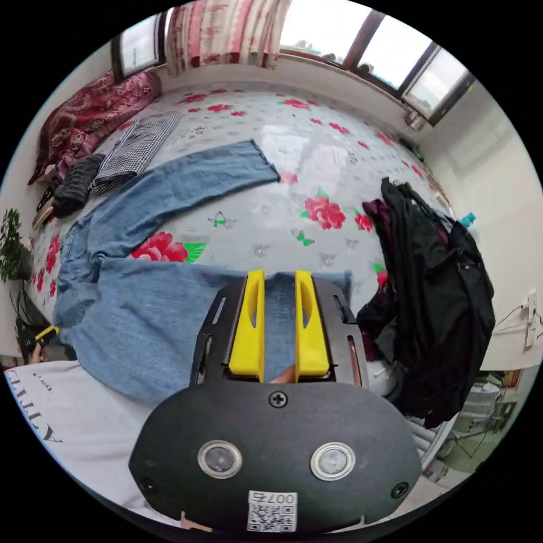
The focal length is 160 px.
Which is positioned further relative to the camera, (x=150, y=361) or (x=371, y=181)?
(x=371, y=181)

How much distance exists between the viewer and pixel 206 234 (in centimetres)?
41.9

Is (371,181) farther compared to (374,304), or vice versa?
(371,181)

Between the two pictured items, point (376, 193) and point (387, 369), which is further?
point (376, 193)

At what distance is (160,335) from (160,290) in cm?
11.6

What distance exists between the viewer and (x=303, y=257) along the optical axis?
445mm

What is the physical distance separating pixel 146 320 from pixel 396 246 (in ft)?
2.63

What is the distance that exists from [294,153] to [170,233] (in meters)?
0.58

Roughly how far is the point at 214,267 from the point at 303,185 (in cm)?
42.3

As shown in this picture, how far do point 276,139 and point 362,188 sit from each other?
0.45m

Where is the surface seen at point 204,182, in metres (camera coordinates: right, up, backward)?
(-0.233, 0.324, -0.456)

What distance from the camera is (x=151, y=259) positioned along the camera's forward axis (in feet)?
1.25

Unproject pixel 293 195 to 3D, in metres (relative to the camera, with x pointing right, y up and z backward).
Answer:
(0.071, 0.281, -0.496)

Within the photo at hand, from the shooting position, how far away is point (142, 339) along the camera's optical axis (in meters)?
0.32

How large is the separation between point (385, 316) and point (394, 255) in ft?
0.70

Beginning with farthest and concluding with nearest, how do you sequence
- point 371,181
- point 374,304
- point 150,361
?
1. point 371,181
2. point 374,304
3. point 150,361

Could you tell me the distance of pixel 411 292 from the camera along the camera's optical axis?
0.38 metres

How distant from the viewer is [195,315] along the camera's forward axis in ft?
1.16

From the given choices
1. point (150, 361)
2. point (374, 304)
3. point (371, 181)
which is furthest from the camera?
point (371, 181)

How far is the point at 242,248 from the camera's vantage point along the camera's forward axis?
424 millimetres

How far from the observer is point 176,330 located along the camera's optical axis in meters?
0.34

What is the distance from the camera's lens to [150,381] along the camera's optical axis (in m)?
0.29

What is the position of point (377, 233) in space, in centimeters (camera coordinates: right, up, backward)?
(40.3, 17.3, -52.1)
